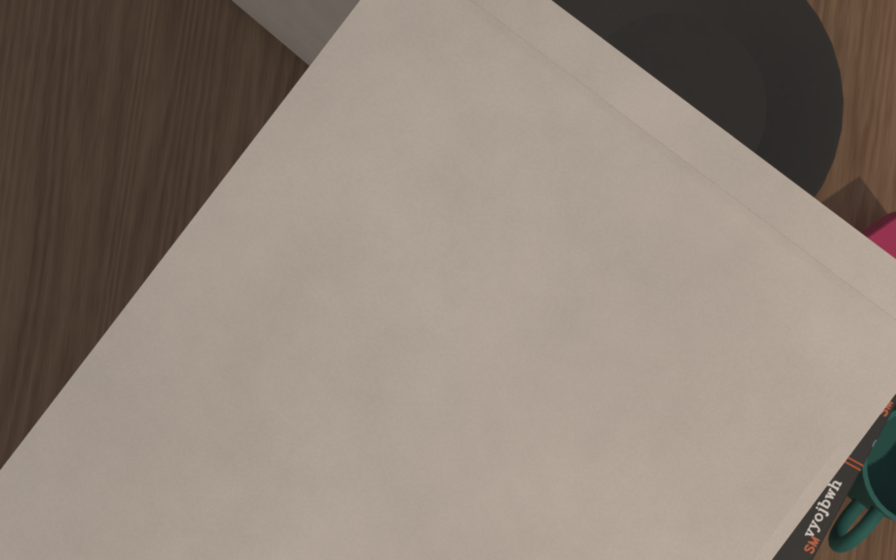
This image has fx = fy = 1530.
The segment joining the surface at (66, 544) and the surface at (147, 467) has a length of 3.0 centimeters.
In this image, the depth of the surface at (67, 372) is roughly 103.8 centimeters.
In the real scene, the surface at (67, 372) and the surface at (784, 104) are separated by 51.9 centimeters, point to point.
From the lens, the surface at (784, 104) is about 103.6 centimeters away.
